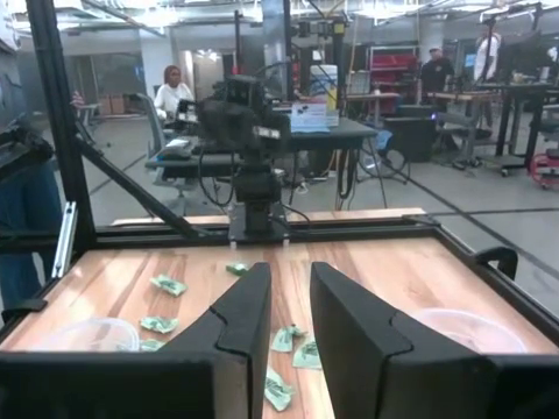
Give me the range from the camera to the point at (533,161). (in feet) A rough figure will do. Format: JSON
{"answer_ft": 14}

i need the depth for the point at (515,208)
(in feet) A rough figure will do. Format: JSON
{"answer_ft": 12}

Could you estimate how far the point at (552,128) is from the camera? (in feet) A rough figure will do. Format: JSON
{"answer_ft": 15}

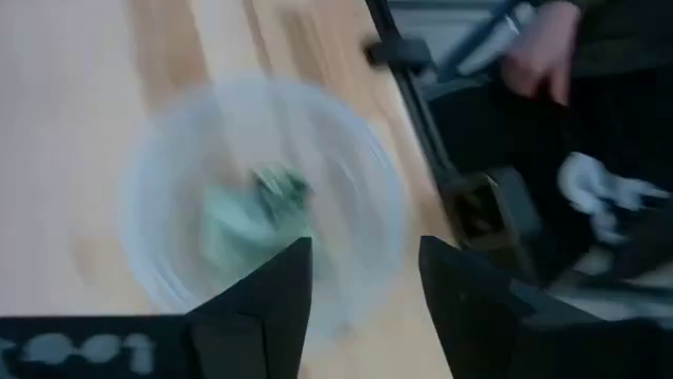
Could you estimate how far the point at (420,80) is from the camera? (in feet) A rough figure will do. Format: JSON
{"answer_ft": 1}

